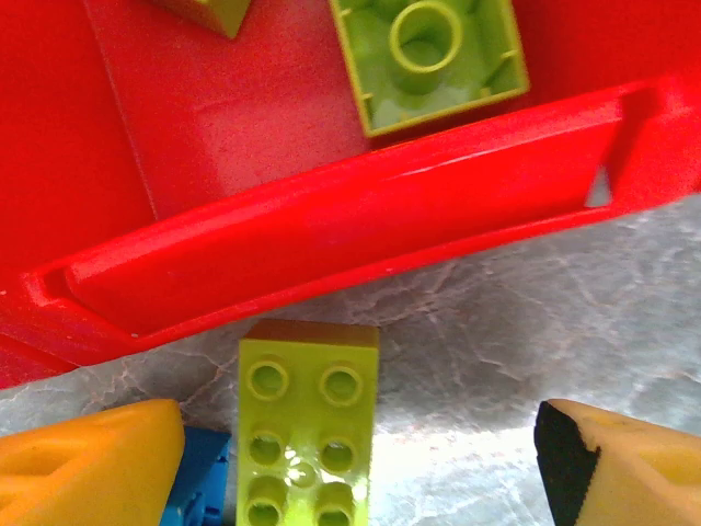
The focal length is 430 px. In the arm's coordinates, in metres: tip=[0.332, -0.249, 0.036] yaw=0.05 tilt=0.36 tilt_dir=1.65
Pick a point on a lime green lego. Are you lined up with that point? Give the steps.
Lime green lego: at (308, 375)
Spot straight below the gripper: (351, 414)
Gap right in the picture ~ -0.010 m
Gap up in the picture ~ 0.009 m
Picture right, in the arm's axes = (cos(yaw), sin(yaw)) = (cos(0.05), sin(0.05)) = (0.999, 0.050)
Picture up, in the arm's axes = (-sin(yaw), cos(yaw)) = (-0.050, 0.999)
Move = gap right * picture right + gap up * picture up = -0.010 * (0.999, 0.050) + 0.009 * (-0.050, 0.999) = (-0.010, 0.008) m
Goal = tip + move = (0.332, -0.249) + (-0.010, 0.008) = (0.322, -0.241) m
Distance to move = sqrt((-0.010)**2 + 0.008**2) = 0.013 m
Lined up (within 0.02 m)? 0.013 < 0.02, so yes
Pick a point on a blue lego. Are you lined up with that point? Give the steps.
Blue lego: at (195, 501)
Spot straight below the gripper: (351, 414)
Gap right in the picture ~ -0.037 m
Gap up in the picture ~ -0.019 m
Picture right, in the arm's axes = (cos(yaw), sin(yaw)) = (cos(0.05), sin(0.05)) = (0.999, 0.050)
Picture up, in the arm's axes = (-sin(yaw), cos(yaw)) = (-0.050, 0.999)
Move = gap right * picture right + gap up * picture up = -0.037 * (0.999, 0.050) + (-0.019) * (-0.050, 0.999) = (-0.036, -0.021) m
Goal = tip + move = (0.332, -0.249) + (-0.036, -0.021) = (0.296, -0.270) m
Distance to move = sqrt((-0.036)**2 + (-0.021)**2) = 0.042 m
Lined up (within 0.02 m)? 0.042 >= 0.02, so no
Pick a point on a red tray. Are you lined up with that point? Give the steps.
Red tray: at (195, 185)
Spot straight below the gripper: (351, 414)
Gap right in the picture ~ -0.039 m
Gap up in the picture ~ 0.054 m
Picture right, in the arm's axes = (cos(yaw), sin(yaw)) = (cos(0.05), sin(0.05)) = (0.999, 0.050)
Picture up, in the arm's axes = (-sin(yaw), cos(yaw)) = (-0.050, 0.999)
Move = gap right * picture right + gap up * picture up = -0.039 * (0.999, 0.050) + 0.054 * (-0.050, 0.999) = (-0.042, 0.052) m
Goal = tip + move = (0.332, -0.249) + (-0.042, 0.052) = (0.290, -0.197) m
Distance to move = sqrt((-0.042)**2 + 0.052**2) = 0.067 m
Lined up (within 0.02 m)? 0.067 >= 0.02, so no
